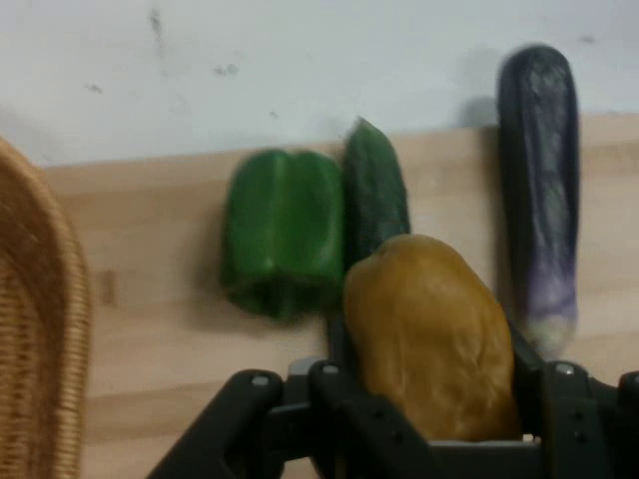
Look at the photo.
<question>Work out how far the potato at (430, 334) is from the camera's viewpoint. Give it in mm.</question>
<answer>Close to 149 millimetres.</answer>
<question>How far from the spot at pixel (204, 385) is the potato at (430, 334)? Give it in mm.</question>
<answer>It's about 209 millimetres.</answer>
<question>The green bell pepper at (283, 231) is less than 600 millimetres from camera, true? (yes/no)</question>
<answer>yes</answer>
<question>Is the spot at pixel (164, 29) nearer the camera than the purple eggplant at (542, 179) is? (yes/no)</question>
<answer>no</answer>
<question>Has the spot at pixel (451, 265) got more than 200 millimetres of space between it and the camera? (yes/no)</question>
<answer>no</answer>
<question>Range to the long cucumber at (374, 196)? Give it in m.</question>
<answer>The camera is 0.328 metres from the long cucumber at (374, 196).</answer>
